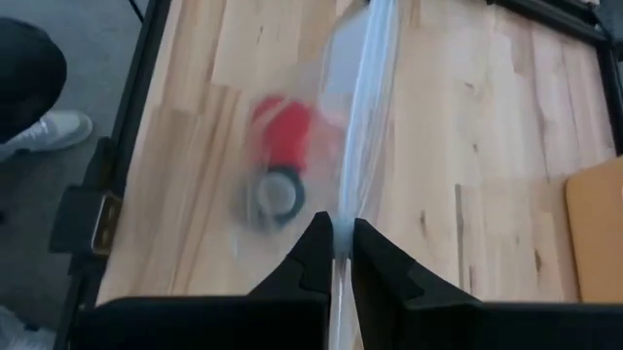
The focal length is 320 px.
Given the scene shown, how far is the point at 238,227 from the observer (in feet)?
0.96

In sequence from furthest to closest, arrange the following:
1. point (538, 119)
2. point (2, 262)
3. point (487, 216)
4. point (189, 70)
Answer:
1. point (2, 262)
2. point (538, 119)
3. point (487, 216)
4. point (189, 70)

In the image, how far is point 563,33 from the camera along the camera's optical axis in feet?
1.82

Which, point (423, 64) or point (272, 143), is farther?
point (423, 64)

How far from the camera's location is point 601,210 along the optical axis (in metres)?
0.41

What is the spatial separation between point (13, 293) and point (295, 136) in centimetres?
102.6

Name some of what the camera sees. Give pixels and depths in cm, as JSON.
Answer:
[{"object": "dark roll", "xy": [274, 194], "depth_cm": 30.8}, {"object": "red bandage roll", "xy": [285, 131], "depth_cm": 31.8}]

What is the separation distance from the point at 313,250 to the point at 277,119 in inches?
10.29

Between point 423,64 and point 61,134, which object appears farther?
point 61,134

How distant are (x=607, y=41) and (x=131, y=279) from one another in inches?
32.60

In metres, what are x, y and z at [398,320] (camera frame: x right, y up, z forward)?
(0.016, -0.028, 0.060)

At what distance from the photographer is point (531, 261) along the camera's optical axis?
0.41m

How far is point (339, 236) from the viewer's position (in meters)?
0.10

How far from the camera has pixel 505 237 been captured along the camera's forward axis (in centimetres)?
40.6

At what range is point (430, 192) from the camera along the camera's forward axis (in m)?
0.38

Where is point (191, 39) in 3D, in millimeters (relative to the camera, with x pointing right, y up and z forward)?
(-124, 140, 318)

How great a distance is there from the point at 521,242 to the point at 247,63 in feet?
1.35

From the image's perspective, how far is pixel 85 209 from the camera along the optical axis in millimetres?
210
